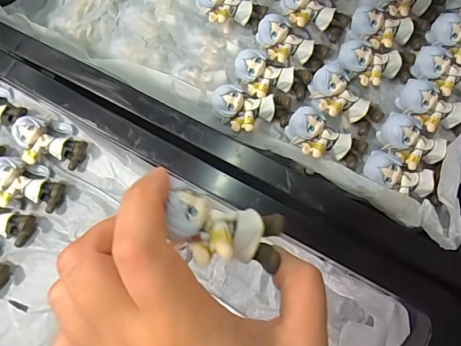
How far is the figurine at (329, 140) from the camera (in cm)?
30.7
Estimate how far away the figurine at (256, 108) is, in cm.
31.5
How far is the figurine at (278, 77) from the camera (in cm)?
32.2
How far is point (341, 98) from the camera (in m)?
0.30
